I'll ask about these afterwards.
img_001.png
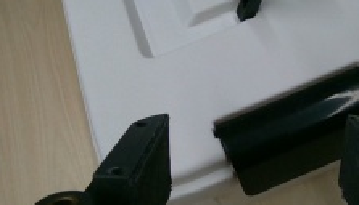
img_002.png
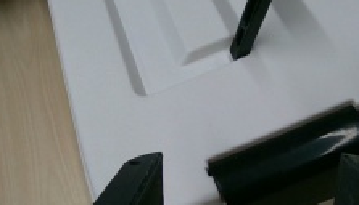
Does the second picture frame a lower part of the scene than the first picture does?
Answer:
no
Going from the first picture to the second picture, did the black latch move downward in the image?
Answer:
yes
